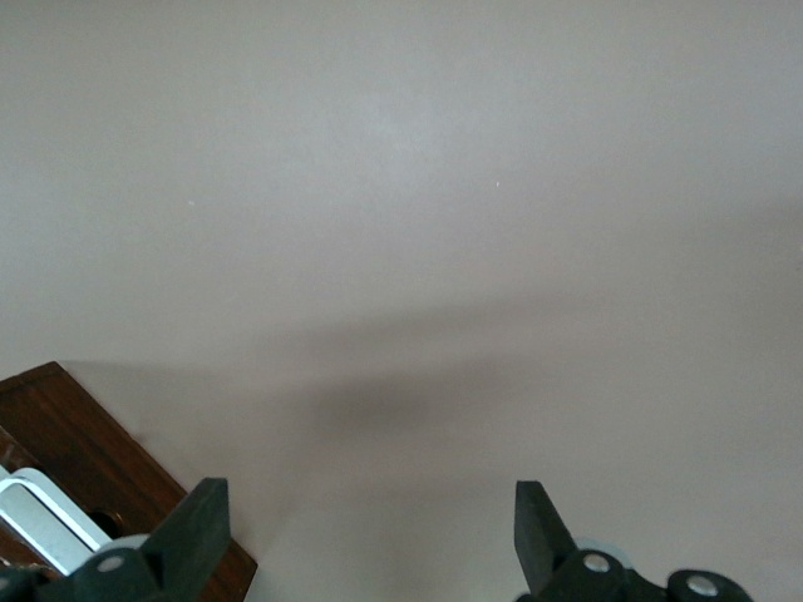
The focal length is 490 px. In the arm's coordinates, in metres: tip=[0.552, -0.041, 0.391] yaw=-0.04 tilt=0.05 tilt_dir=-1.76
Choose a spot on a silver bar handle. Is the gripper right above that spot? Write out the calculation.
Silver bar handle: at (42, 521)
Spot straight below the gripper: (394, 281)
Gap right in the picture ~ -0.307 m
Gap up in the picture ~ -0.181 m
Picture right, in the arm's axes = (cos(yaw), sin(yaw)) = (cos(-0.04), sin(-0.04)) = (0.999, -0.040)
Picture up, in the arm's axes = (-sin(yaw), cos(yaw)) = (0.040, 0.999)
Move = gap right * picture right + gap up * picture up = -0.307 * (0.999, -0.040) + (-0.181) * (0.040, 0.999) = (-0.314, -0.169) m
New position = tip + move = (0.552, -0.041) + (-0.314, -0.169) = (0.238, -0.210) m
Length of the move = sqrt((-0.314)**2 + (-0.169)**2) = 0.357 m
Lined up (within 0.02 m)? 0.357 >= 0.02, so no
